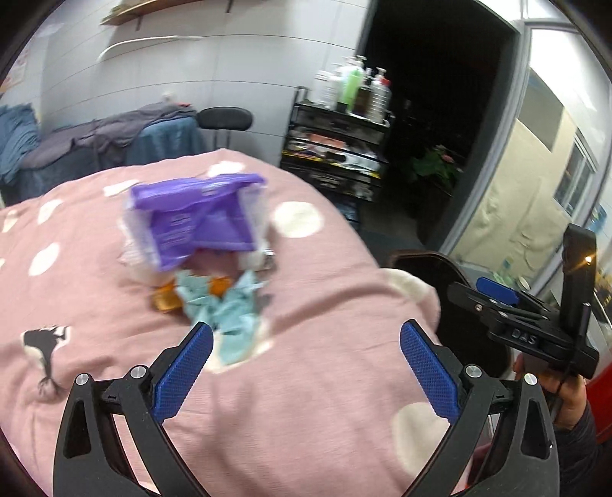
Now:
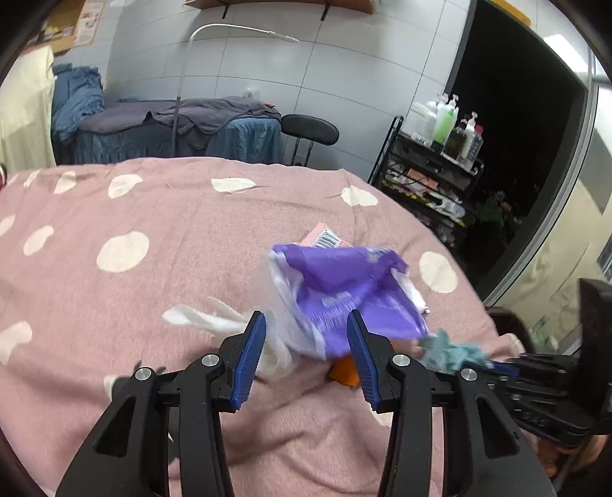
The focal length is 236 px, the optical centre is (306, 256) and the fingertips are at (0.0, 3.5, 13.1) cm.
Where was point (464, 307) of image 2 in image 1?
[324, 248]
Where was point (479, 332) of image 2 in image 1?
[338, 271]
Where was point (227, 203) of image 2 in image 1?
[112, 203]
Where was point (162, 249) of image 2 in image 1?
[66, 250]
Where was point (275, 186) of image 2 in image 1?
[150, 179]
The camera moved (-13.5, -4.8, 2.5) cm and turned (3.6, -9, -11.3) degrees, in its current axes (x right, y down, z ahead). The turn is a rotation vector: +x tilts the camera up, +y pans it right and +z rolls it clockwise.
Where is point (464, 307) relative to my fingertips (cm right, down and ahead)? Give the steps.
In image 1: (324, 248)
Lens distortion: too large to triangulate
Depth ≈ 24.3 cm
Right of the camera ≈ 19.7 cm
Down from the camera ≈ 6.4 cm
Offset = (right, down, depth) − fingertips = (19.7, 6.4, 24.3) − (0.0, 3.5, 13.1) = (19.7, 2.9, 11.2) cm
Would closing now pinch that exact spot? no
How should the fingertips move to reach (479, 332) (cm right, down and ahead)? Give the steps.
In image 1: (338, 271)
Lens distortion: too large to triangulate
Depth ≈ 20.8 cm
Right of the camera ≈ 20.0 cm
Down from the camera ≈ 8.8 cm
Offset = (right, down, depth) − fingertips = (20.0, 8.8, 20.8) − (0.0, 3.5, 13.1) = (20.0, 5.3, 7.7) cm
Would closing now pinch that exact spot? no
